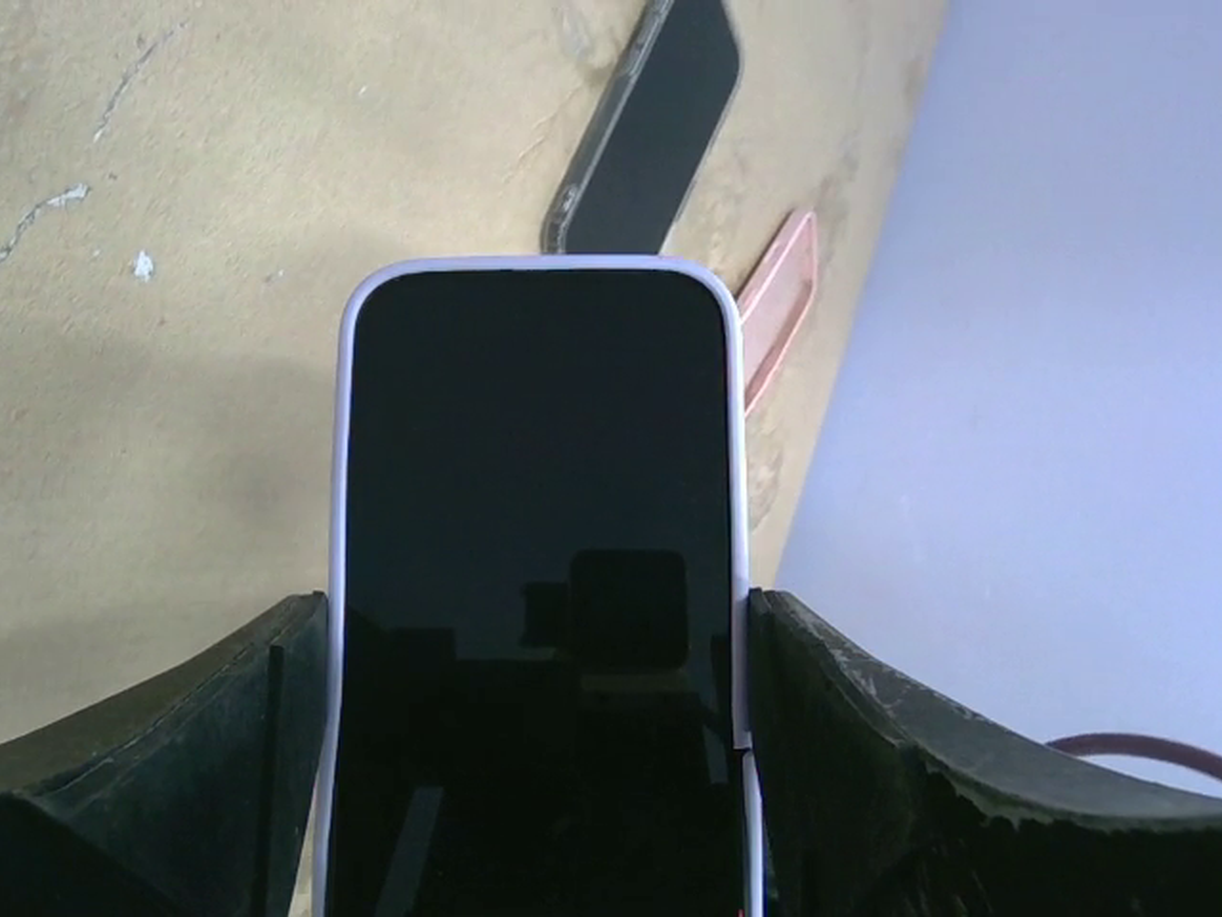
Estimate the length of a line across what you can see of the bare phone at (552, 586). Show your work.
Actual size ≈ 7.2 cm
Endpoints: (331, 586), (747, 586)
Size in the image = 747 - 331 = 416 px
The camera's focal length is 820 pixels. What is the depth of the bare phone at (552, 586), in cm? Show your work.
Depth = focal length × actual size / size in the image = 820 × 7.2 / 416 = 14.2 cm
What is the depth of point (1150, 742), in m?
0.62
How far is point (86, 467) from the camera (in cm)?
19.5
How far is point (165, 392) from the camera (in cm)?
20.6
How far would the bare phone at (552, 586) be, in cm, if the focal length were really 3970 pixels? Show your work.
Depth = focal length × actual size / size in the image = 3970 × 7.2 / 416 = 68.7 cm
